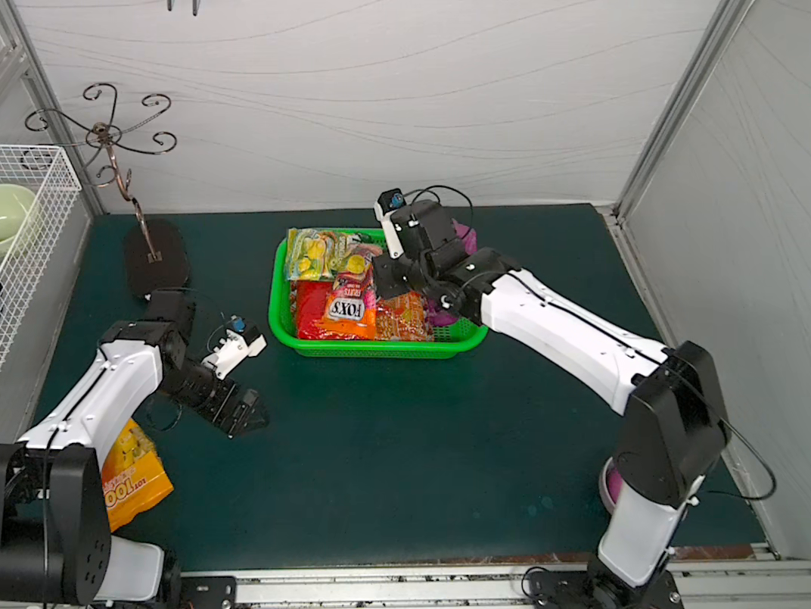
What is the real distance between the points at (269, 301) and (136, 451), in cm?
31.3
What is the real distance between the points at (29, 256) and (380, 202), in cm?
46.3
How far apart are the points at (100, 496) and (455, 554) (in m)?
0.545
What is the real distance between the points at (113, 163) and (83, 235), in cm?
35.5
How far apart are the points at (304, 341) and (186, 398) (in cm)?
23.9
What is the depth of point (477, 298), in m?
0.611
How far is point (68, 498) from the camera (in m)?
0.429
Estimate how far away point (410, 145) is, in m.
1.177
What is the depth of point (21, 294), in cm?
68.0
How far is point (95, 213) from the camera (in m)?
1.236
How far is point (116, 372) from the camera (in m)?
0.561
